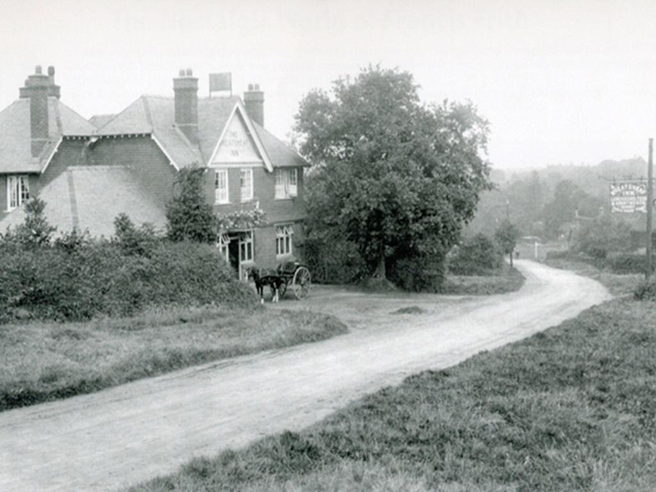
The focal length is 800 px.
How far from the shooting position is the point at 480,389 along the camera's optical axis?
1434cm

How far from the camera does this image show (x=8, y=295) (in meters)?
20.5

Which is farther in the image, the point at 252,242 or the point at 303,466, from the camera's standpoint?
the point at 252,242

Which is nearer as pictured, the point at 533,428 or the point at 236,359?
the point at 533,428

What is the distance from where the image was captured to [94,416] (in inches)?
505

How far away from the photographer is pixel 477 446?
10.8 meters

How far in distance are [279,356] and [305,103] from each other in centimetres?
2208

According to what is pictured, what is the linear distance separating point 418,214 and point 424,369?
1964 centimetres

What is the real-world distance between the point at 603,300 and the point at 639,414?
2260 cm

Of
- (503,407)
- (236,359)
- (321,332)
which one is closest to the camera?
(503,407)

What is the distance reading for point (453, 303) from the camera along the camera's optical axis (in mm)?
31984

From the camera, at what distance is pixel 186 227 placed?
1163 inches

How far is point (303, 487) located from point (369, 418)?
135 inches

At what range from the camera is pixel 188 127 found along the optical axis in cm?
3378

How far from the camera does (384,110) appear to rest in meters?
37.1

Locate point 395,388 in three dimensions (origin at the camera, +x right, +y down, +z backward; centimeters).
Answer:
(124, 261, -1457)

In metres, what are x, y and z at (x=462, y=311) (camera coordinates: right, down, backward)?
(4.82, 2.33, -28.45)

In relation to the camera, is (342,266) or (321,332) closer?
(321,332)

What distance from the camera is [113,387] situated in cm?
1498

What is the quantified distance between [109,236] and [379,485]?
21.0 meters

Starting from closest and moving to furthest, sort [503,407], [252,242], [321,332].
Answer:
[503,407]
[321,332]
[252,242]

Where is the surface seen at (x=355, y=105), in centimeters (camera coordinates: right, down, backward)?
(128, -660, -3734)

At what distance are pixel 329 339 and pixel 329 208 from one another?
17596 millimetres
